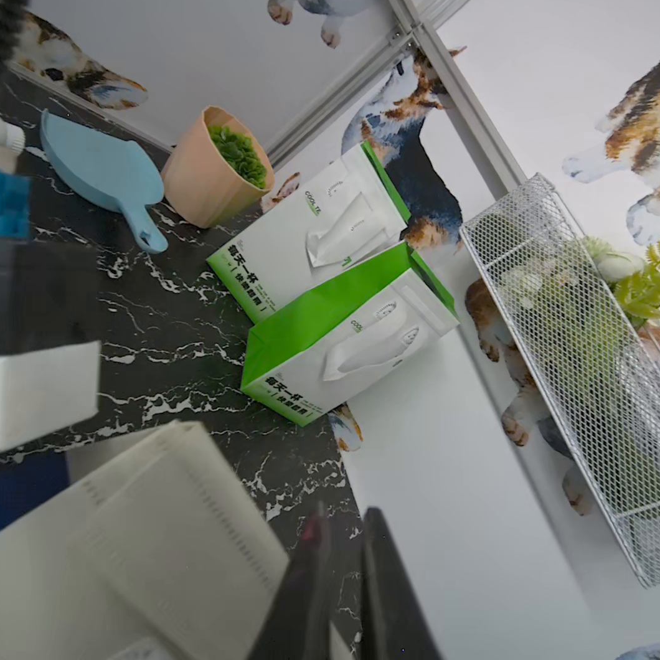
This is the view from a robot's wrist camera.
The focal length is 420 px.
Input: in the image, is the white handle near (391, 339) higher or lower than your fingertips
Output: The white handle near (391, 339) is higher in the image.
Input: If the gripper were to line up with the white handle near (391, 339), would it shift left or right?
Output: From what I can see, right.
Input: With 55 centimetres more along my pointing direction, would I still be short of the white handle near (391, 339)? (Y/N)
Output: N
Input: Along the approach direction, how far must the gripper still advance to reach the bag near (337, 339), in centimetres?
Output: 34.2 centimetres along the approach axis.
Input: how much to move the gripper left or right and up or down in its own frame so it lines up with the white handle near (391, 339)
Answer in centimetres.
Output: It's 4.8 centimetres to the right and 17.7 centimetres down in the gripper's frame.
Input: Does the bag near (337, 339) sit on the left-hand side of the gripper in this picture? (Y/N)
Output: Y
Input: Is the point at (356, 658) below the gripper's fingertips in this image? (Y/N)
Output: Y.
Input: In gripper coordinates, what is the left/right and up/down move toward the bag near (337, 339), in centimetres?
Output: To line the gripper up with the bag near (337, 339) in its own frame, it should move 1.5 centimetres to the left and 17.1 centimetres down.
